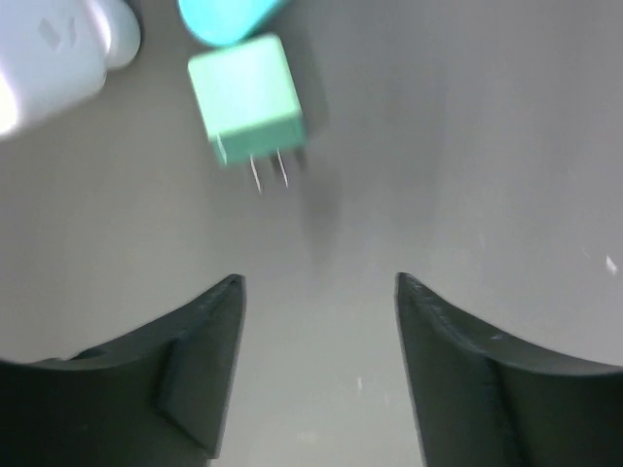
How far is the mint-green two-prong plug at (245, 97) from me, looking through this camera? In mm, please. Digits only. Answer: 154
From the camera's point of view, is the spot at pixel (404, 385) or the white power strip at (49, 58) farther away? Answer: spot at pixel (404, 385)
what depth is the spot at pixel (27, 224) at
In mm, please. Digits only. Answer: 199
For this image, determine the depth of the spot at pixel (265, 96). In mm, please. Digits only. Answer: 154
